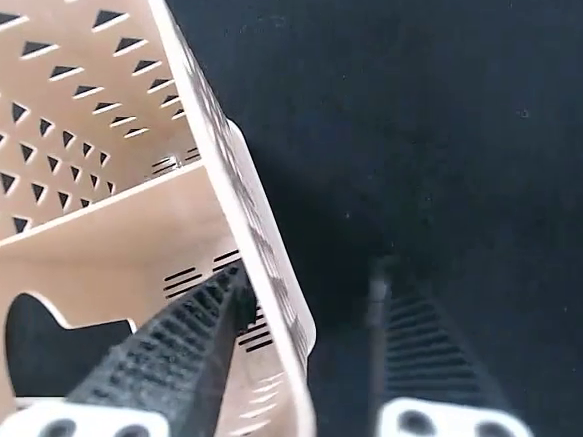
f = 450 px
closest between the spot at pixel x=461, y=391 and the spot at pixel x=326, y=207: spot at pixel x=461, y=391
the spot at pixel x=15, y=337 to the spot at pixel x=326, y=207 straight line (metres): 0.188
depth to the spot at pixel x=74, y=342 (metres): 0.249
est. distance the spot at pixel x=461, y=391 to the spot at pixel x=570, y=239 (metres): 0.186
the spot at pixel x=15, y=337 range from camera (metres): 0.253
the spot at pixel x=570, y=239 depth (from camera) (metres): 0.235
